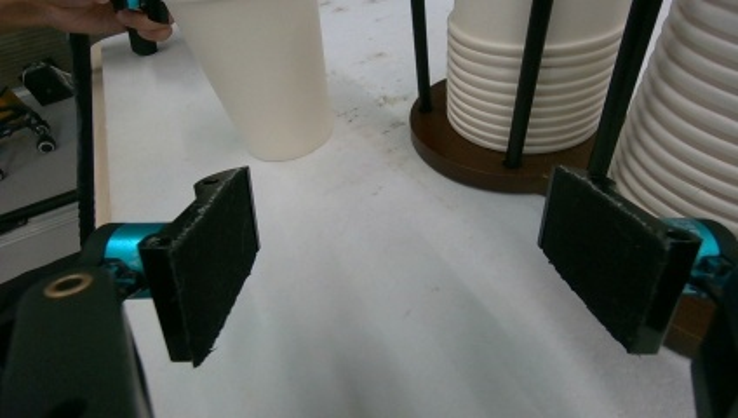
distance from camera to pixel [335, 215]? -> Close to 6.9 in.
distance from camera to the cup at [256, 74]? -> Close to 7.0 in.
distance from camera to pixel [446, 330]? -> Close to 5.0 in.
